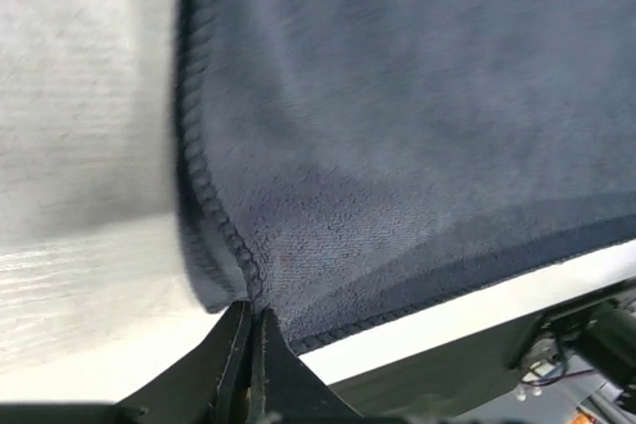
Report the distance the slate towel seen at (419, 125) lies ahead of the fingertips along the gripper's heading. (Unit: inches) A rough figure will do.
I'd say 3 inches.
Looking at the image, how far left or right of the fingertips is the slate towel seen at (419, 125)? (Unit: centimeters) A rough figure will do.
Roughly 6 centimeters right for the slate towel seen at (419, 125).
